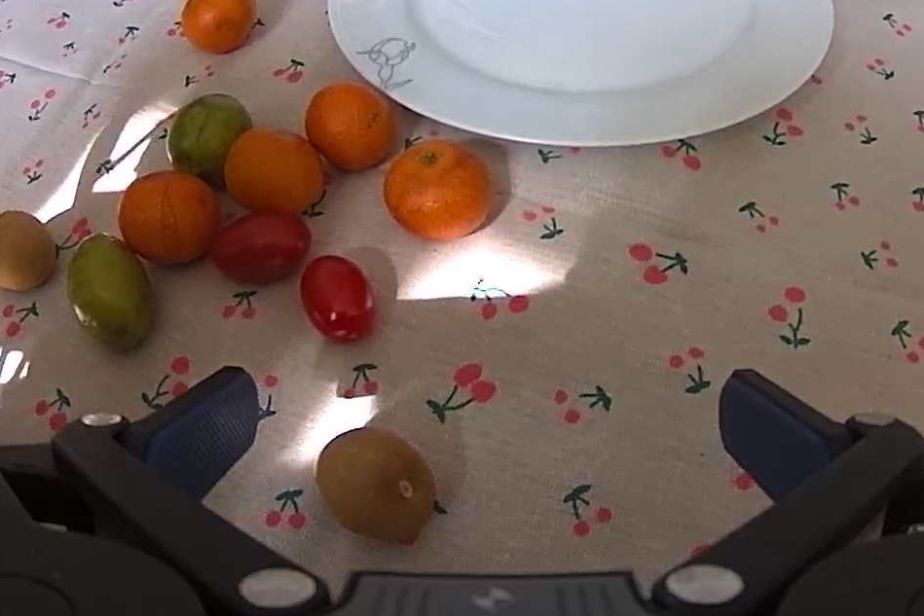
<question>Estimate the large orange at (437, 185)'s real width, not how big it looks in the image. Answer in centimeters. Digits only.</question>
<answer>3.1</answer>
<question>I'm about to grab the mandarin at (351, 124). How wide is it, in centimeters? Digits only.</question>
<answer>2.9</answer>
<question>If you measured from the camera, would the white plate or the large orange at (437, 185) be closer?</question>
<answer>large orange</answer>
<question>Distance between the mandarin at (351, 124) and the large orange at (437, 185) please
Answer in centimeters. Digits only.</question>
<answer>4.1</answer>
